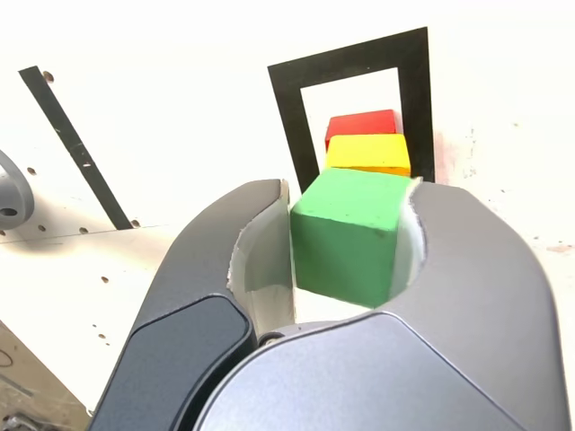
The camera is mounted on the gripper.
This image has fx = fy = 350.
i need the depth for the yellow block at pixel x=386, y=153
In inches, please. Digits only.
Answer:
6.6
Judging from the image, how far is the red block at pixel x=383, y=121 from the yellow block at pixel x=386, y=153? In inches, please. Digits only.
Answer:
2.0
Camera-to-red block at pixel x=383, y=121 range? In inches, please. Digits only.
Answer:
8.3
